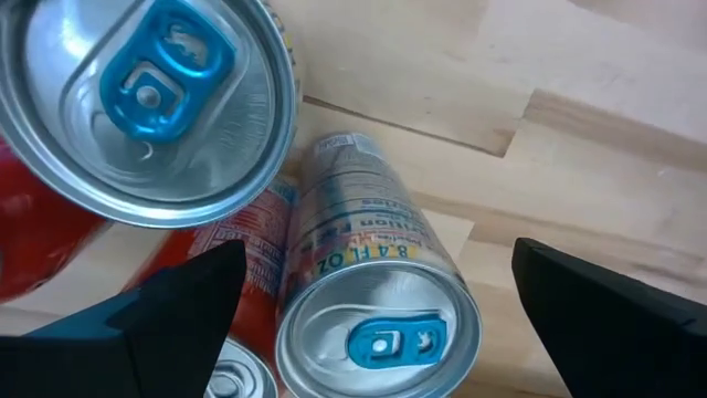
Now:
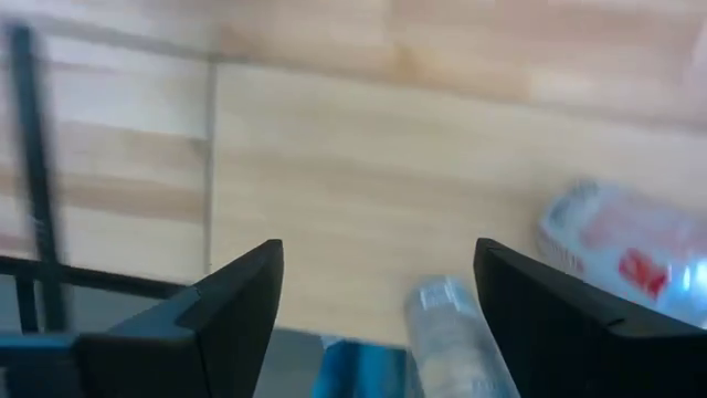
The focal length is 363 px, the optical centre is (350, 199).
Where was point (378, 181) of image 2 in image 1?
out of view
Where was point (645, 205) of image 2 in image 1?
out of view
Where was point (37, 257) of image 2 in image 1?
out of view
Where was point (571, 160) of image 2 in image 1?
out of view
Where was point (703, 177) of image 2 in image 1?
out of view
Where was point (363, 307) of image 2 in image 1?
out of view
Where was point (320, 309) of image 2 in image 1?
out of view
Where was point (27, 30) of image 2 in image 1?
out of view
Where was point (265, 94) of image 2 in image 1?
out of view
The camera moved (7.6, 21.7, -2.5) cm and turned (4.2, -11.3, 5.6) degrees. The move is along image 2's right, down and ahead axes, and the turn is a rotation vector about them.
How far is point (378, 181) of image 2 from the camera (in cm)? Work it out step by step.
Match in image 1: out of view, so can't triangulate
Estimated depth ≈ 25.2 cm
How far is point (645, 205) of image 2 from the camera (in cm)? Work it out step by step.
Match in image 1: out of view, so can't triangulate
Estimated depth ≈ 18.8 cm
